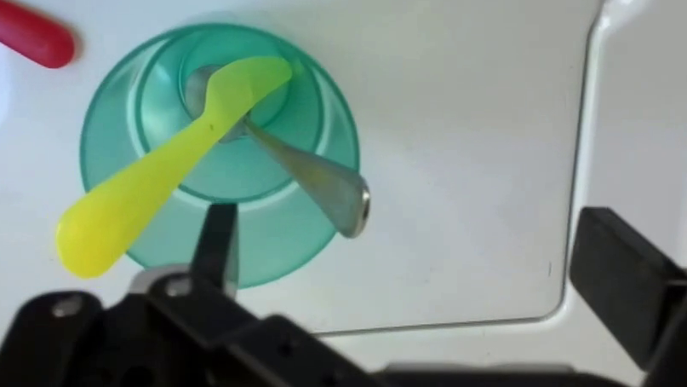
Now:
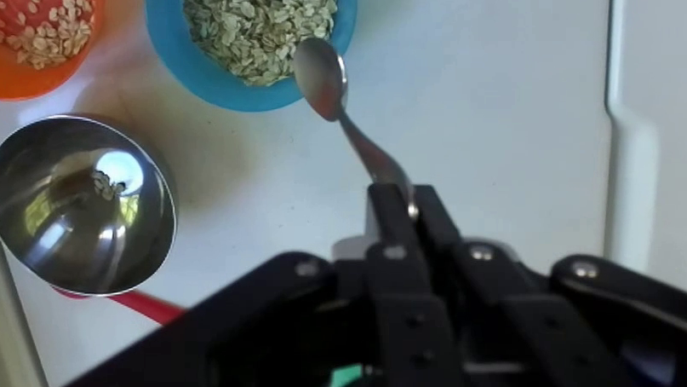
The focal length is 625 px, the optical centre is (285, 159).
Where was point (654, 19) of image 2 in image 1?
out of view
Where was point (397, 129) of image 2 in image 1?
out of view
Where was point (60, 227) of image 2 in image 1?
out of view
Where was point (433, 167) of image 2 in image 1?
out of view
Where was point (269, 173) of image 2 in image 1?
out of view
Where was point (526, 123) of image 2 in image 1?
out of view
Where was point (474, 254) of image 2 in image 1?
on the gripper
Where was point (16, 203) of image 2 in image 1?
out of view
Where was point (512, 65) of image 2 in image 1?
out of view
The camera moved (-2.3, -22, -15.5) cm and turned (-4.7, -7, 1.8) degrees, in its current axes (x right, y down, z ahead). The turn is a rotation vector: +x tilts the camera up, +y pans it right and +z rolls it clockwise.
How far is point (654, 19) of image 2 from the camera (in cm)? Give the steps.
Same point in image 1: out of view, so can't triangulate
Depth ≈ 37.5 cm
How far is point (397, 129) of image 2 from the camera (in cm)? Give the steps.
Same point in image 1: out of view, so can't triangulate
Depth ≈ 41.3 cm
